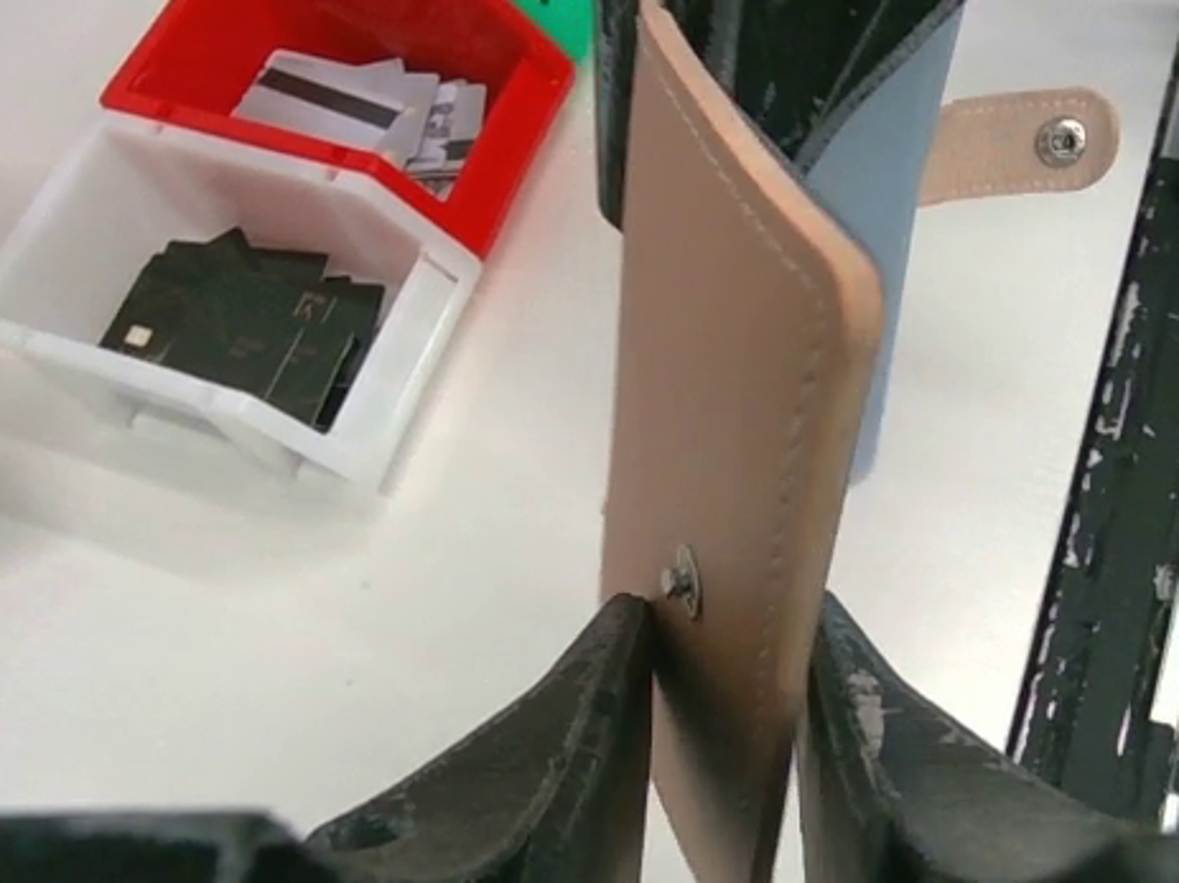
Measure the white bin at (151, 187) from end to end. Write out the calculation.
Actual size ≈ 18.6 cm
Edge pixels: (34, 201), (423, 384)
Size in pixels = √((423 - 34)² + (384 - 201)²) = 430 px
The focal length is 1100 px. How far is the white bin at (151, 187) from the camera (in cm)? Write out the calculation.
Depth = focal length · actual size / size in pixels = 1100 · 18.6 / 430 = 47.6 cm
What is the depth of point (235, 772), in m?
0.453
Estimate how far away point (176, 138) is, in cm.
48.6
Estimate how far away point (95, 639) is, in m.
0.477
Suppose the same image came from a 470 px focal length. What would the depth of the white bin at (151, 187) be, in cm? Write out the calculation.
Depth = focal length · actual size / size in pixels = 470 · 18.6 / 430 = 20.3 cm
